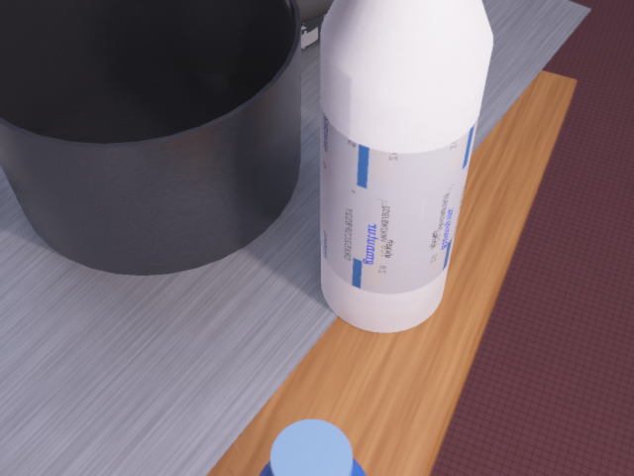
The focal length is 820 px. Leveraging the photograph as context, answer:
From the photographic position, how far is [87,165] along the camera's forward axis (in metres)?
0.429

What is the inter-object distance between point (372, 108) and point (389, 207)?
6.2 centimetres

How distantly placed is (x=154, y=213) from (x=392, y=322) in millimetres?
151

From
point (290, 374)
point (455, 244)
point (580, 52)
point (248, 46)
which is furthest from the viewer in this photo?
point (580, 52)

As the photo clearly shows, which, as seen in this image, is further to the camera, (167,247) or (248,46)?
(248,46)

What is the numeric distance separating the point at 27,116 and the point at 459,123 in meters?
0.334

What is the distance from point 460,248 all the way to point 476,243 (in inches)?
0.47

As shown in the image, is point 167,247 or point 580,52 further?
point 580,52

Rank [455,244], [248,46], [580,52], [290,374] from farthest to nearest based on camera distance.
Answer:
1. [580,52]
2. [248,46]
3. [455,244]
4. [290,374]

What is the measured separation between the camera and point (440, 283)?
0.470 m

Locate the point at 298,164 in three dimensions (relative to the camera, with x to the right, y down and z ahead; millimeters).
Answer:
(-12, -50, 552)

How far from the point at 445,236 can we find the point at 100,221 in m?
0.195

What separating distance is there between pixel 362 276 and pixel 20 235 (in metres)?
0.235

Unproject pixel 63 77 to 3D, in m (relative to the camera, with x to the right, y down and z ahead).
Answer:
(-0.182, -0.115, 0.587)

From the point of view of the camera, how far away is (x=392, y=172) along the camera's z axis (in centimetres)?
37.5

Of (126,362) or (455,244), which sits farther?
(455,244)

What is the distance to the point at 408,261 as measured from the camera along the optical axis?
429mm

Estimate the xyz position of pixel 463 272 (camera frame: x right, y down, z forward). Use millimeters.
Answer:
(91, 21, 511)

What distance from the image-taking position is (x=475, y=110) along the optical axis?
368 millimetres

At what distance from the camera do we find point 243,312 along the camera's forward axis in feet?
1.613

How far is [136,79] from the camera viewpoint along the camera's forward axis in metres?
0.619

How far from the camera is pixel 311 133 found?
588 millimetres

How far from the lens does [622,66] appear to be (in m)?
1.842
